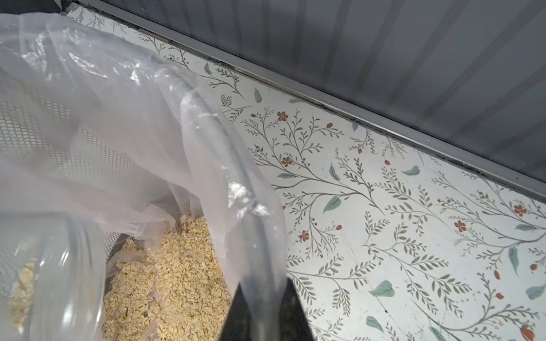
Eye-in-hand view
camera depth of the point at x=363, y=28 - 32.7 centimeters
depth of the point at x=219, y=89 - 46.2 centimeters
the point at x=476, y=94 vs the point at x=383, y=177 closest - the point at x=476, y=94
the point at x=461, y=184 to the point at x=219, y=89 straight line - 41.5 centimeters
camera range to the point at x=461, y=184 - 40.9 centimeters
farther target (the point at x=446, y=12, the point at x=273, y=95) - the point at x=273, y=95
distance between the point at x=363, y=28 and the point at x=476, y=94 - 16.5 centimeters
